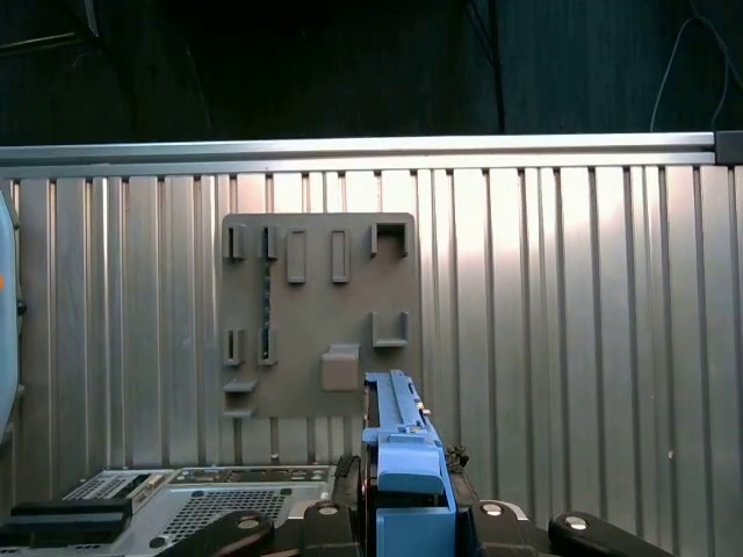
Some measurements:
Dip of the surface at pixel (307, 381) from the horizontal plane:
2 degrees
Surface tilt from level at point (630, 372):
0 degrees
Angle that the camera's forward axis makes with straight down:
2 degrees
